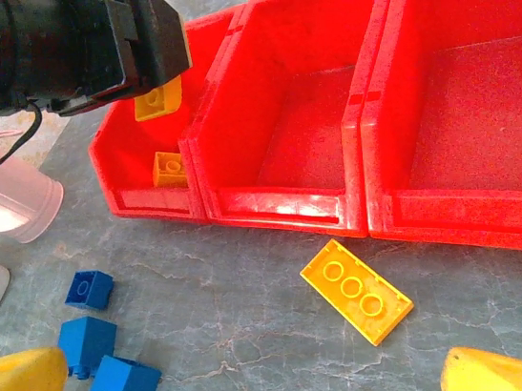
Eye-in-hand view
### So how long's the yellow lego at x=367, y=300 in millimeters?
64 millimetres.

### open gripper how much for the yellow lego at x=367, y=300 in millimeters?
31 millimetres.

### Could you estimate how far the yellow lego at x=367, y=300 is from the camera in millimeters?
216 millimetres.

